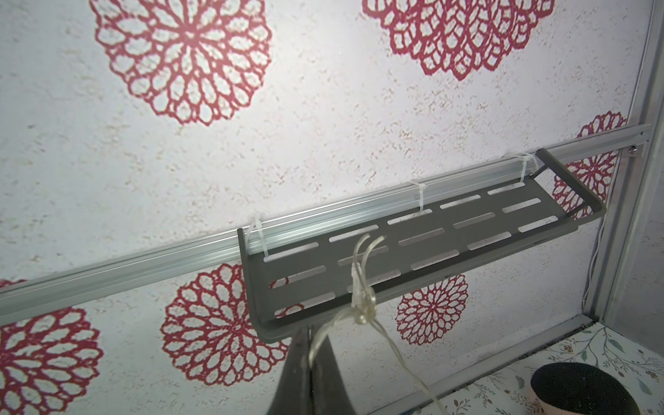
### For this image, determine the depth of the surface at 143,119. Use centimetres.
26 cm

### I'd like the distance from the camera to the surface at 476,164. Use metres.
0.38 m

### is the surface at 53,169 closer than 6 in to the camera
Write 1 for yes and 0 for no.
0

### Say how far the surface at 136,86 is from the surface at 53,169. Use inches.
5 in

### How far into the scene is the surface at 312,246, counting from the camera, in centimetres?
30 cm

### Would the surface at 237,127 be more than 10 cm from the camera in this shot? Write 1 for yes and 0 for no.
1

